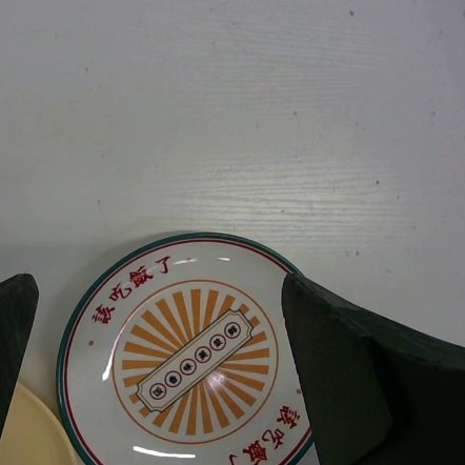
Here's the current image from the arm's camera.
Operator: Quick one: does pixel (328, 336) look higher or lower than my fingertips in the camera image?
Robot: lower
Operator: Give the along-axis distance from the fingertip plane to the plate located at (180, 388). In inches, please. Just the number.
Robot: 0.9
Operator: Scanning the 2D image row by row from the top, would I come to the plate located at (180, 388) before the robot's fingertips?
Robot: no
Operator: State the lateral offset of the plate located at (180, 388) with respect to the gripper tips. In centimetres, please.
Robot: 1.2 right
